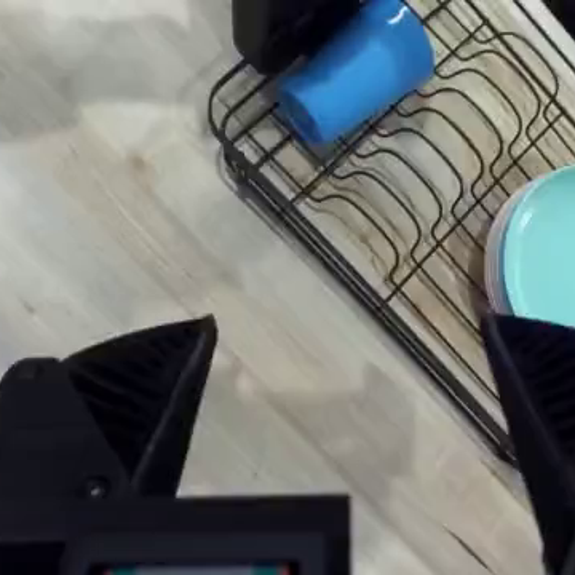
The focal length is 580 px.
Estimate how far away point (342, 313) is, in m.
0.471
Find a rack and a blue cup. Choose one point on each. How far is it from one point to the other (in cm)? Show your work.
Rack: pixel (385, 200), depth ≈ 49.2 cm
Blue cup: pixel (371, 66), depth ≈ 41.6 cm
Offset across the image ≈ 8.7 cm
Depth offset = 49.2 - 41.6 = 7.6 cm
Distance = sqrt(offset across the image^2 + depth offset^2) = sqrt(8.7^2 + 7.6^2) = 11.6 cm
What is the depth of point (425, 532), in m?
0.464
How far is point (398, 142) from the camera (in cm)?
50.2
